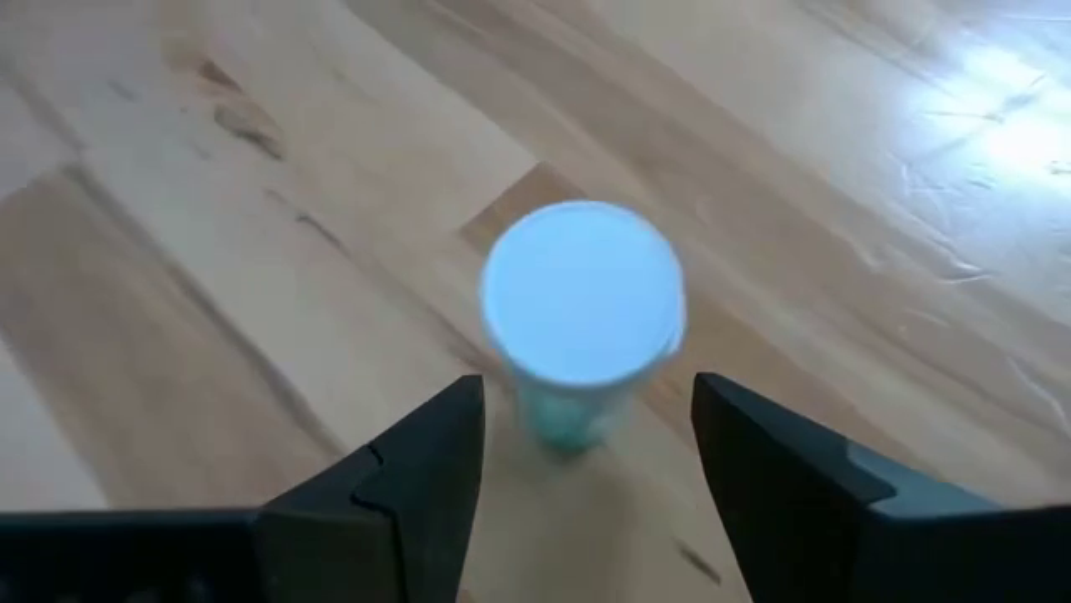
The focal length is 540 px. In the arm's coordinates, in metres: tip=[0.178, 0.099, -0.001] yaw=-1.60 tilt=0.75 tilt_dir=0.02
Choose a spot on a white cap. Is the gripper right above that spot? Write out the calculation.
White cap: at (583, 315)
Spot straight below the gripper: (598, 394)
Gap right in the picture ≈ -0.003 m
Gap up in the picture ≈ 0.001 m
Picture right, in the arm's axes = (cos(yaw), sin(yaw)) = (cos(-1.60), sin(-1.60)) = (-0.029, -1.000)
Picture up, in the arm's axes = (-sin(yaw), cos(yaw)) = (1.000, -0.029)
Move = gap right · picture right + gap up · picture up = -0.003 · (-0.029, -1.000) + 0.001 · (1.000, -0.029) = (0.001, 0.003) m
Target = tip + move = (0.178, 0.099) + (0.001, 0.003) = (0.179, 0.102) m
Length of the move = √(0.001² + 0.003²) = 0.003 m
Lined up (within 0.02 m)? 0.003 < 0.02, so yes
